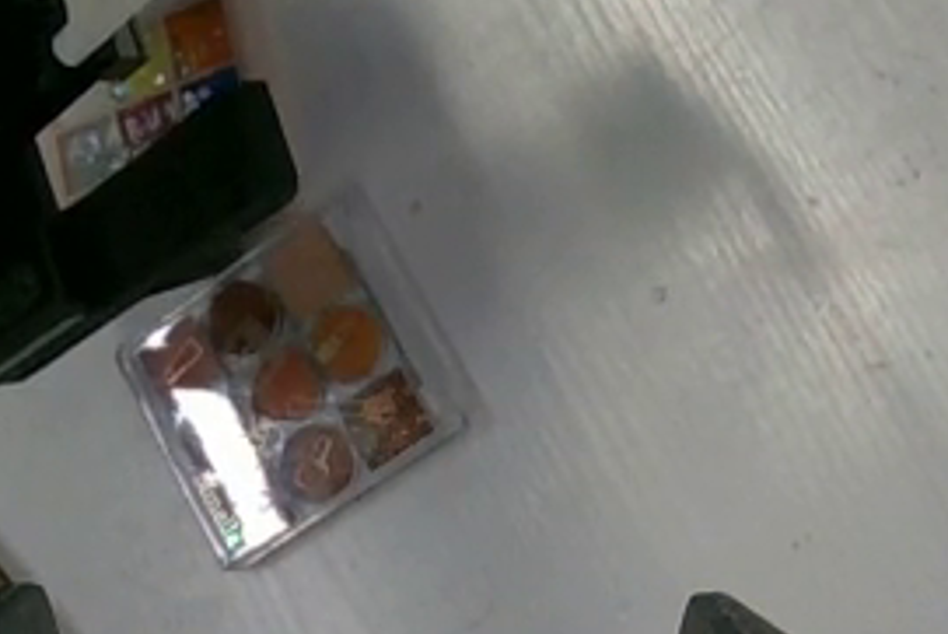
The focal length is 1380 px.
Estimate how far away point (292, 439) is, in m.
0.337
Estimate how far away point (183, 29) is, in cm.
35.3
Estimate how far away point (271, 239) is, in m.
0.339
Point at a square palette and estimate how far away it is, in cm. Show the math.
Position in the image: (292, 390)
Opposite edges: (164, 453), (419, 307)
Span in the image = sqrt((419 - 164)^2 + (453 - 307)^2) = 294 px
True span ≈ 7.7 cm
Depth = focal length * true span / span in the image = 1380 * 7.7 / 294 = 36.1 cm
